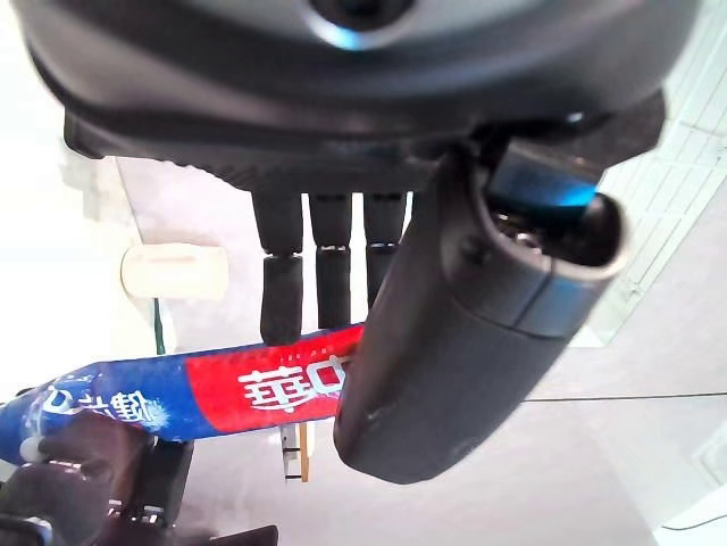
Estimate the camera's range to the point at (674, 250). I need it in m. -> Estimated at 0.627 m.
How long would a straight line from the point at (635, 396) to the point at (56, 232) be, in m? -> Looks like 1.195 m.
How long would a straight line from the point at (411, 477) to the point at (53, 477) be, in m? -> Around 0.103 m.
